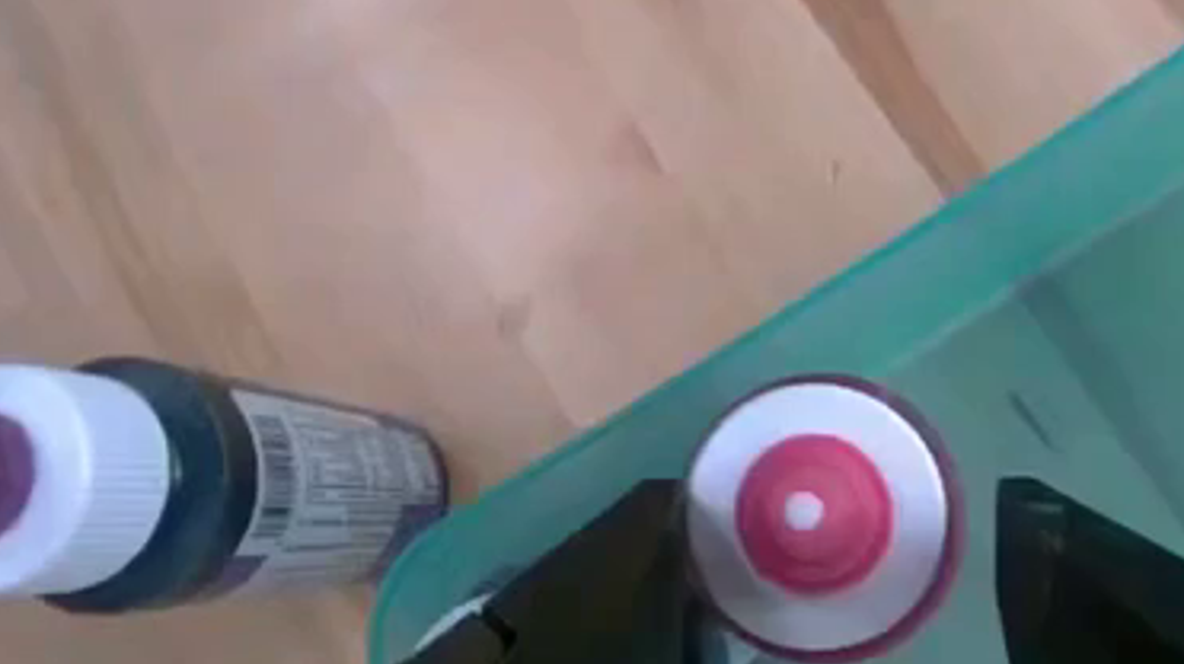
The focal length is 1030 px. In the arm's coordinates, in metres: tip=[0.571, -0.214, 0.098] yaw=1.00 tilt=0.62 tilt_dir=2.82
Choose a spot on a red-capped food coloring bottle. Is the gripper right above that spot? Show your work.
Red-capped food coloring bottle: pixel (812, 521)
Where the gripper would land: (847, 518)
Error right in the image ≈ -0.002 m
Error up in the image ≈ 0.000 m
Image right, in the arm's axes = (cos(yaw), sin(yaw)) = (cos(1.00), sin(1.00)) = (0.540, 0.841)
Image up, in the arm's axes = (-sin(yaw), cos(yaw)) = (-0.841, 0.540)
Move = error right × image right + error up × image up = -0.002 × (0.540, 0.841) + 0.000 × (-0.841, 0.540) = (-0.001, -0.002) m
New position = tip + move = (0.571, -0.214) + (-0.001, -0.002) = (0.570, -0.216) m
Length of the move = √((-0.001)² + (-0.002)²) = 0.002 m
Lined up (within 0.02 m)? 0.002 < 0.02, so yes
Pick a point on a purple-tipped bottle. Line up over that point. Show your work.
Purple-tipped bottle: pixel (100, 483)
Where the gripper would land: (847, 518)
Error right in the image ≈ -0.087 m
Error up in the image ≈ 0.005 m
Image right, in the arm's axes = (cos(yaw), sin(yaw)) = (cos(1.00), sin(1.00)) = (0.540, 0.841)
Image up, in the arm's axes = (-sin(yaw), cos(yaw)) = (-0.841, 0.540)
Move = error right × image right + error up × image up = -0.087 × (0.540, 0.841) + 0.005 × (-0.841, 0.540) = (-0.051, -0.070) m
New position = tip + move = (0.571, -0.214) + (-0.051, -0.070) = (0.520, -0.284) m
Length of the move = √((-0.051)² + (-0.070)²) = 0.087 m
Already lined up (within 0.02 m)? 0.087 ≥ 0.02, so no
